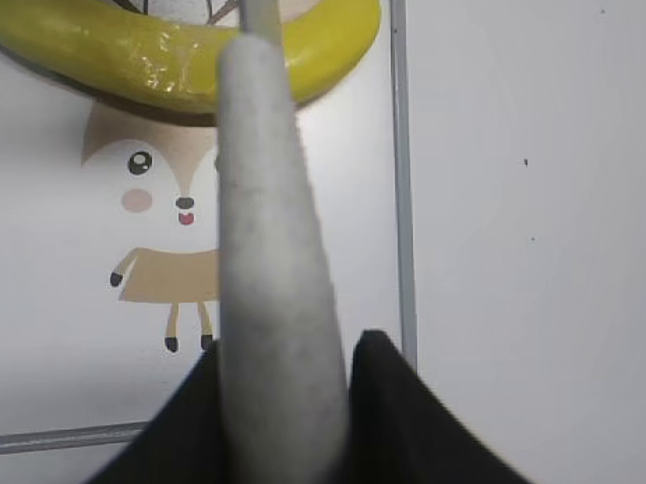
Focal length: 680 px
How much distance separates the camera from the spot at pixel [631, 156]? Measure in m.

Roughly 0.370 m.

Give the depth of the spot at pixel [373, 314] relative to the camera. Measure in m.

Maybe 0.335 m.

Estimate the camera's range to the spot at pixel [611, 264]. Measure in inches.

14.5 in from the camera.

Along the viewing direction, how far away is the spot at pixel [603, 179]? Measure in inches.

The spot at pixel [603, 179] sits about 14.4 in away.

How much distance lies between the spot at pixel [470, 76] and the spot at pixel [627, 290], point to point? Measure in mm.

That's roughly 141 mm.

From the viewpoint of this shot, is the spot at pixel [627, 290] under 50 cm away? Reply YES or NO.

YES

